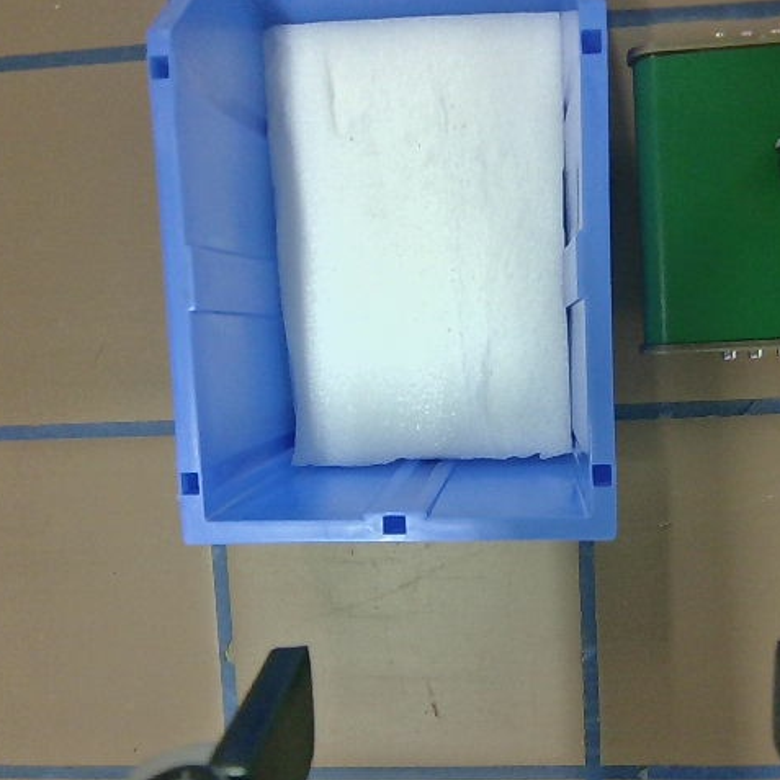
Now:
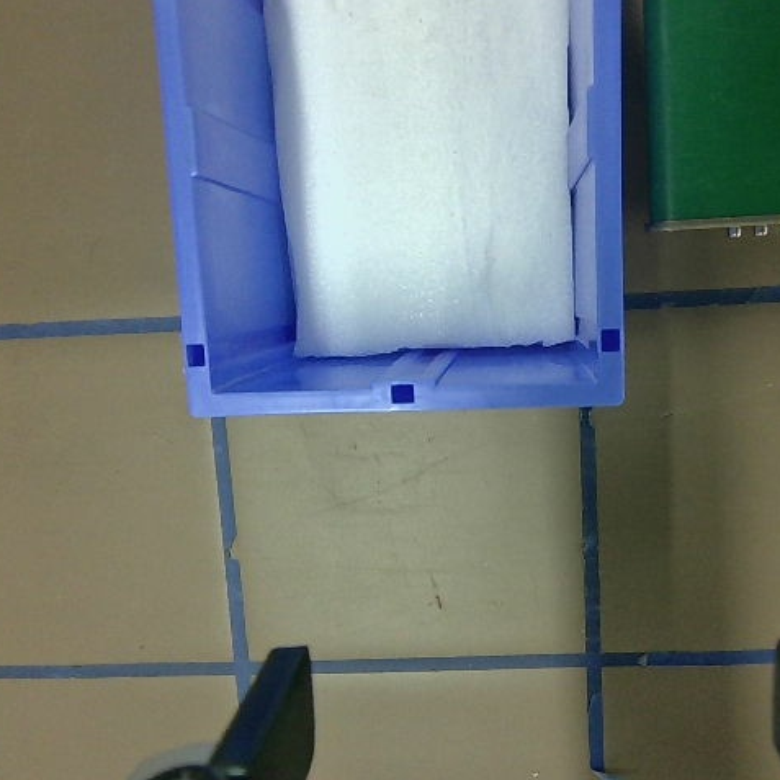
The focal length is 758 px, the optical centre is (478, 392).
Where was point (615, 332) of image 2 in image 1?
[606, 467]
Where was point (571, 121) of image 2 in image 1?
[566, 243]
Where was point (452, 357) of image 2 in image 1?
[449, 469]
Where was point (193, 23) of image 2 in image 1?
[196, 163]
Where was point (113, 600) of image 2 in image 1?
[109, 702]
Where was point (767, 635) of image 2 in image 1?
[771, 750]
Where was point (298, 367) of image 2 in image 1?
[296, 477]
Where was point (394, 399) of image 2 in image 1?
[386, 530]
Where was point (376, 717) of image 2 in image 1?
out of view
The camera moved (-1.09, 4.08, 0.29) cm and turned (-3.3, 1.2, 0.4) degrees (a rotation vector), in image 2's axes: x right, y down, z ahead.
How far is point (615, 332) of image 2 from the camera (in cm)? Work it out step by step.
In image 1: (606, 467)
Lens distortion: small
With the camera's turn undone = (606, 467) rotated by (3.3, -1.2, -0.4) degrees = (590, 422)
Disparity in y = 422 - 332 = 90 px
Pixels from centre = 422 - 392 = 30 px
Depth = (focal length * move down - pixels from centre * move ahead) / disparity = (758 * 4.08 - 30 * 0.29) / 90 = (3092.64 - 8.7) / 90 = 3083.94 / 90 = 34.3 cm
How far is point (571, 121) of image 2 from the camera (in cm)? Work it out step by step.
In image 1: (566, 243)
Lens distortion: small
With the camera's turn undone = (566, 243) rotated by (3.3, -1.2, -0.4) degrees = (550, 197)
Disparity in y = 197 - 121 = 76 px
Pixels from centre = 197 - 392 = -195 px
Depth = (focal length * move down - pixels from centre * move ahead) / disparity = (758 * 4.08 - (-195) * 0.29) / 76 = (3092.64 - (-56.55)) / 76 = 3149.19 / 76 = 41.4 cm
